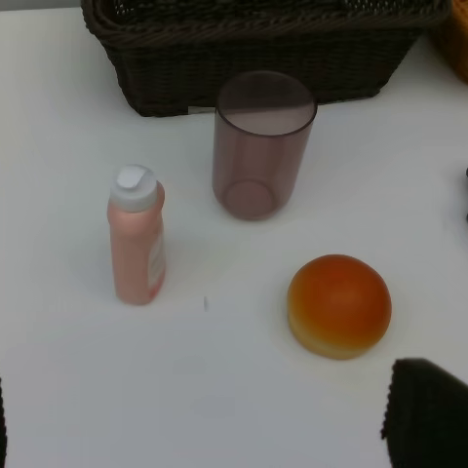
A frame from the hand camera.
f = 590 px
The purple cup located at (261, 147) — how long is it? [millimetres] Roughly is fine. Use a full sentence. The actual length of the purple cup located at (261, 147) is close to 112 mm.
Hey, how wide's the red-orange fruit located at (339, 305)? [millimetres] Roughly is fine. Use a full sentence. The real width of the red-orange fruit located at (339, 305) is roughly 65 mm.
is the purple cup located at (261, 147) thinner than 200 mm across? yes
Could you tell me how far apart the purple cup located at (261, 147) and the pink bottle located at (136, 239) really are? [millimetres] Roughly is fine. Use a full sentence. The straight-line distance between the purple cup located at (261, 147) and the pink bottle located at (136, 239) is 105 mm.
